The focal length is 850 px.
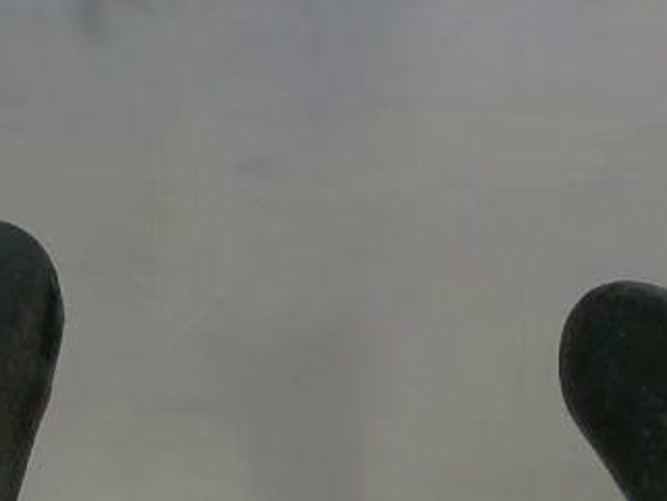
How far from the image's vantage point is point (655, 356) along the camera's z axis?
9.1cm

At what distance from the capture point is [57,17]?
1.587 ft

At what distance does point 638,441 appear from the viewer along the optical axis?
0.304 feet

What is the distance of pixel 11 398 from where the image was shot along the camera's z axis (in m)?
0.08

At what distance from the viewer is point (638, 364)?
9.4 centimetres
